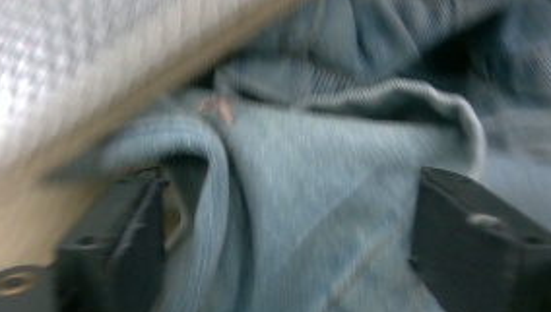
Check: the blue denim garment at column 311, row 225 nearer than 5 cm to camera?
no
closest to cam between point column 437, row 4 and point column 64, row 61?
point column 64, row 61
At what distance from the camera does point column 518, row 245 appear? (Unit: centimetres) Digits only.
6.7
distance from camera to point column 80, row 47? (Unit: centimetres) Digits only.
8.7
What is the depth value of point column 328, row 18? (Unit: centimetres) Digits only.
13.5
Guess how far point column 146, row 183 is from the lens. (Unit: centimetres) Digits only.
9.2
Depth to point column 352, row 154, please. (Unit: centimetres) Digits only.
11.2
